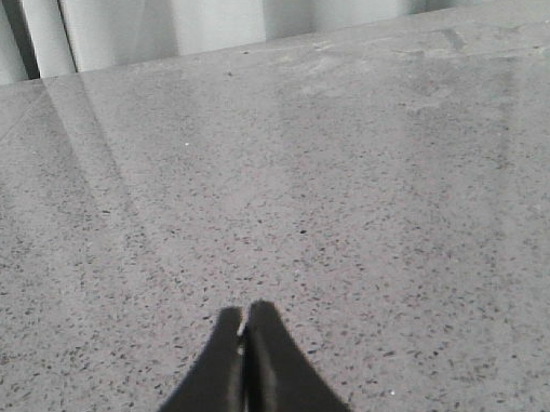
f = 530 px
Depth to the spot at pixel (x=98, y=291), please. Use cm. about 25.2 cm
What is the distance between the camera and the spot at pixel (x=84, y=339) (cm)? about 22.4 cm
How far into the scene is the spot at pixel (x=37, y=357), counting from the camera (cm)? about 21.8 cm
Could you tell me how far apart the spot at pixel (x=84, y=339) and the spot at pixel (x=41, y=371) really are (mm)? about 21 mm
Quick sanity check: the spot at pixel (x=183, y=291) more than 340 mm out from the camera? nope
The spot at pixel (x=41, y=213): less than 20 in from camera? yep
